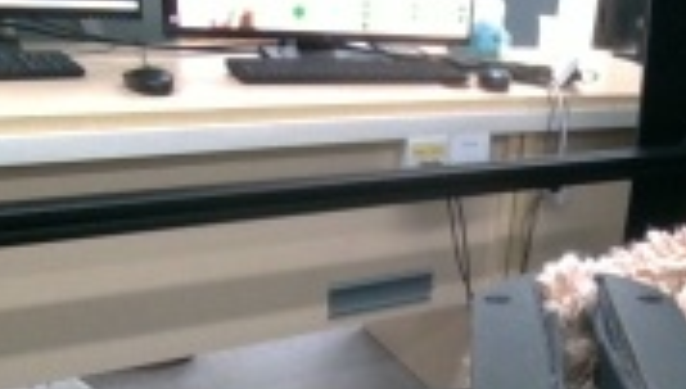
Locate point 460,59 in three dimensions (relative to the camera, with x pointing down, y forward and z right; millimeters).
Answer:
(-273, 1737, 244)

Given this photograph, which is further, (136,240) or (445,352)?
(445,352)

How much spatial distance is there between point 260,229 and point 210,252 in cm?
8.8

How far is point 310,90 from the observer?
1.471 meters

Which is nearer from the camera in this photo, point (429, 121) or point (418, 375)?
point (429, 121)

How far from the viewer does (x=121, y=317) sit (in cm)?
136.5

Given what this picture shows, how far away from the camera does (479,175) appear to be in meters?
1.144

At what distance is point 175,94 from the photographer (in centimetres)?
137.0

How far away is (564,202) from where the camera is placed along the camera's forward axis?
1638mm

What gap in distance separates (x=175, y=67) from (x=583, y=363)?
152.1 centimetres

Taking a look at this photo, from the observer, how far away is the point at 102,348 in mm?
1370

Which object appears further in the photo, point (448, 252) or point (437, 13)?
point (437, 13)

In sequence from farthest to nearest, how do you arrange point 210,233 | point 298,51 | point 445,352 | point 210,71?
1. point 445,352
2. point 298,51
3. point 210,71
4. point 210,233

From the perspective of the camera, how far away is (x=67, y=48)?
1.593 metres

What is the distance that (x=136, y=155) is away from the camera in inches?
49.01

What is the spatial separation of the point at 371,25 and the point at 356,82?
0.731 ft

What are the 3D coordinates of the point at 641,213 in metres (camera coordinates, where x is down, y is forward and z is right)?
(0.029, 1.373, 0.507)

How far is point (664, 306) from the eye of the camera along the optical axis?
0.325ft

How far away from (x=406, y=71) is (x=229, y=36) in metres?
0.329

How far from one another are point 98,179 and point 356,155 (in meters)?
0.392

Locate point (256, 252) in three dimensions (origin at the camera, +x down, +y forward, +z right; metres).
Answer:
(0.098, 1.423, -0.138)

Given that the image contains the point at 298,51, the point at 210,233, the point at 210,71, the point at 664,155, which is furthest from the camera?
the point at 298,51

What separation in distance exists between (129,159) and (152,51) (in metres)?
0.457
